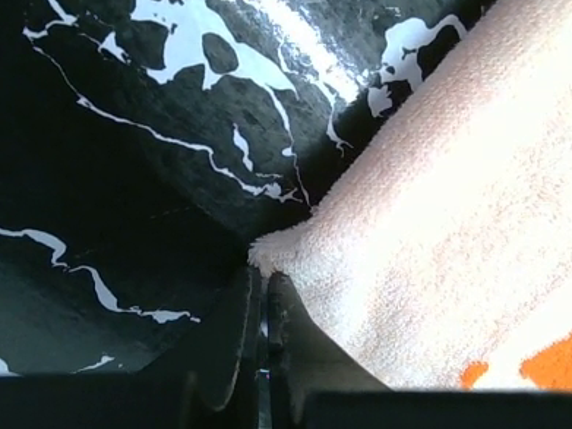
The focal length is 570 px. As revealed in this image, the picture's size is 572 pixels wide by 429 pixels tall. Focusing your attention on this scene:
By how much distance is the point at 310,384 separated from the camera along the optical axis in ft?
0.251

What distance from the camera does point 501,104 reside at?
143 millimetres

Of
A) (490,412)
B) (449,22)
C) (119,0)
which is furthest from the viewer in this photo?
(449,22)

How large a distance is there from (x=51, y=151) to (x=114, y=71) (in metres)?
0.022

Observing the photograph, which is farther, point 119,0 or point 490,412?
point 119,0

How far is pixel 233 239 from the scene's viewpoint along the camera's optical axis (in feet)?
0.478

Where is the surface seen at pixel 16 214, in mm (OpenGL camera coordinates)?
(-60, 0, -126)

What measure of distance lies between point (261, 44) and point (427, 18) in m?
0.041

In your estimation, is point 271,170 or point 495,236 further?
point 495,236

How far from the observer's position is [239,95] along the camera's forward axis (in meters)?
0.130

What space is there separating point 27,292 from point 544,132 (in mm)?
137

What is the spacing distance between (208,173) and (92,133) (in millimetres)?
28

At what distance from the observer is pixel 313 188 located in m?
0.146

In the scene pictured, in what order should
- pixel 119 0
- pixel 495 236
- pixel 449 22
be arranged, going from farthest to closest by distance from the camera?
pixel 495 236, pixel 449 22, pixel 119 0

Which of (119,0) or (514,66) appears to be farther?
(514,66)

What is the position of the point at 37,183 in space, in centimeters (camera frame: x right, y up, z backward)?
(-5.5, 0.7, -12.5)

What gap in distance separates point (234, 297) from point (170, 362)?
0.034m

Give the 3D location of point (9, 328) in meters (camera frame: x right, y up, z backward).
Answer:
(-0.068, -0.028, -0.138)

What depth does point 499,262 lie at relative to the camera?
6.59 inches

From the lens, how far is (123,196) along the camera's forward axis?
0.433 ft

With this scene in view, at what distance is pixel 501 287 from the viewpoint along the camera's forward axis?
0.172m

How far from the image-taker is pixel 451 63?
0.140m

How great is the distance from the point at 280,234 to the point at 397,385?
0.222 feet
